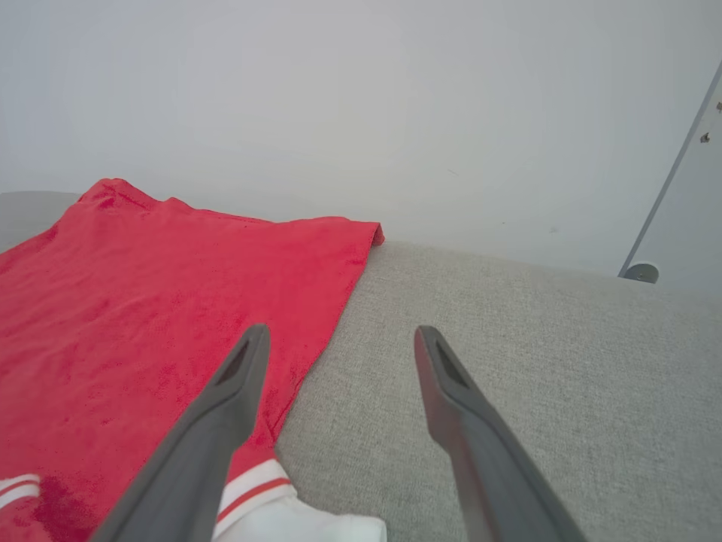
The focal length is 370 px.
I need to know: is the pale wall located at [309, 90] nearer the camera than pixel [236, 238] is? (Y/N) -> N
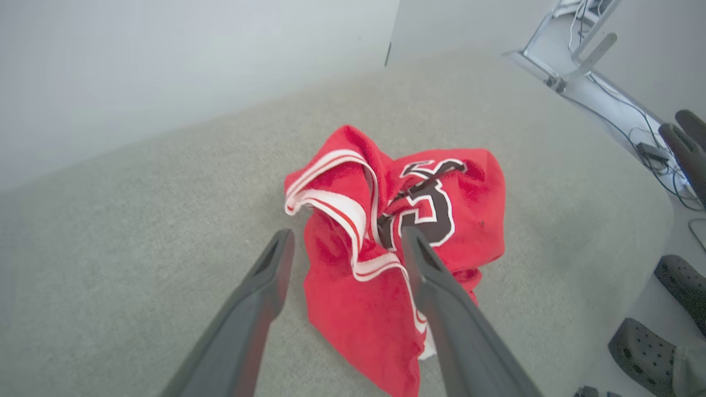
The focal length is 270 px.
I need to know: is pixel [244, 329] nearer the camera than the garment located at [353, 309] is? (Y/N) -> Y
